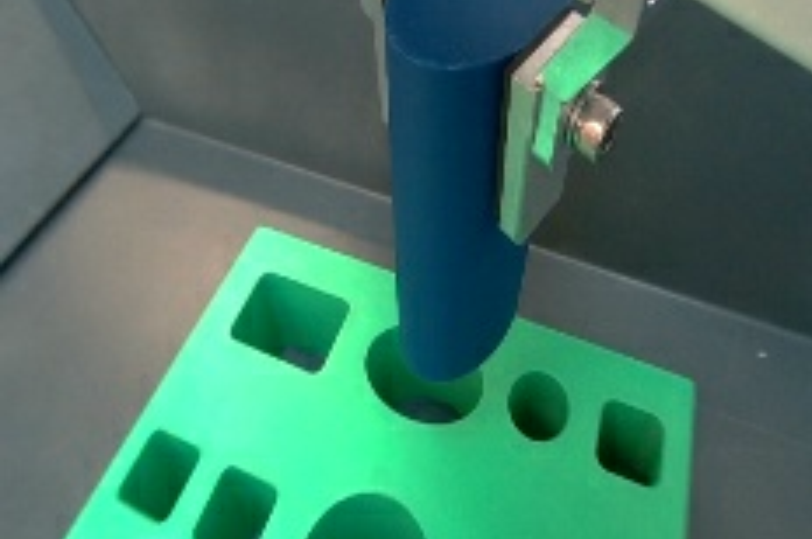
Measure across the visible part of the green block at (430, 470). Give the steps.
True size ≈ 24.2 cm
Opposite edges: (110, 470), (687, 470)
Size in pixels = 687 − 110 = 577 px
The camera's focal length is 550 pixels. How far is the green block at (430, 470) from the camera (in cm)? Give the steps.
Depth = focal length × true size / size in pixels = 550 × 24.2 / 577 = 23.1 cm
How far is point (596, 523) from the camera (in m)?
0.213
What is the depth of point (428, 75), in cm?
11.3
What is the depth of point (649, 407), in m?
0.237
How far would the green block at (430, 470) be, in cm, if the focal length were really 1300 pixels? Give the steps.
Depth = focal length × true size / size in pixels = 1300 × 24.2 / 577 = 54.5 cm
